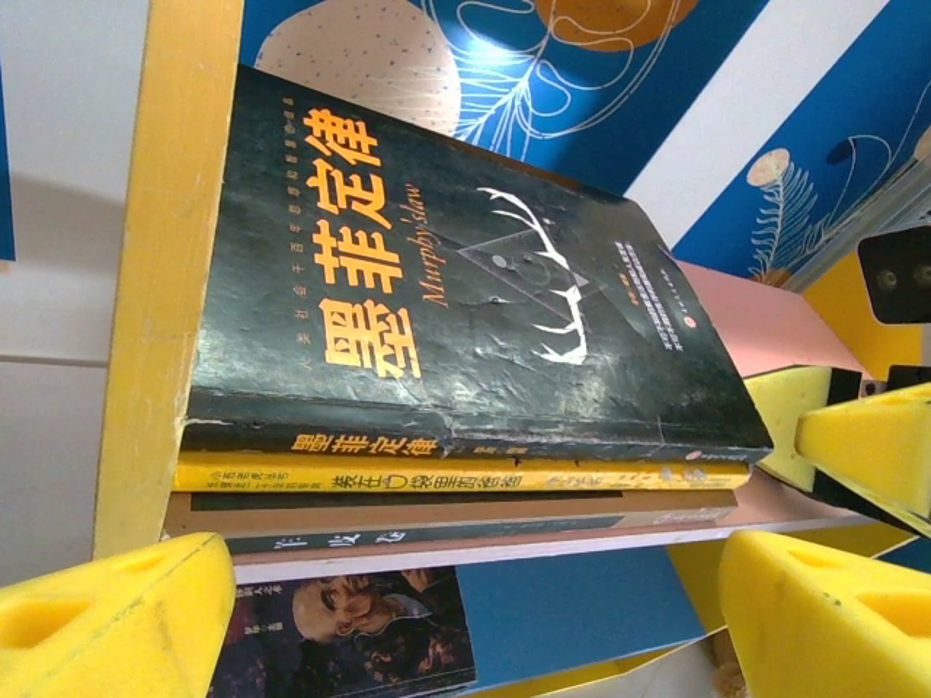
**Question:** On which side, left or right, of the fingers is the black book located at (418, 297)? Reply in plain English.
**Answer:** Left.

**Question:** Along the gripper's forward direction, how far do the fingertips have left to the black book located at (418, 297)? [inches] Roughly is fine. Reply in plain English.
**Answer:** Approximately 4 inches.

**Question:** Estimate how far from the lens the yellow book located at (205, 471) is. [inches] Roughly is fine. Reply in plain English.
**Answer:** 5 inches, roughly.

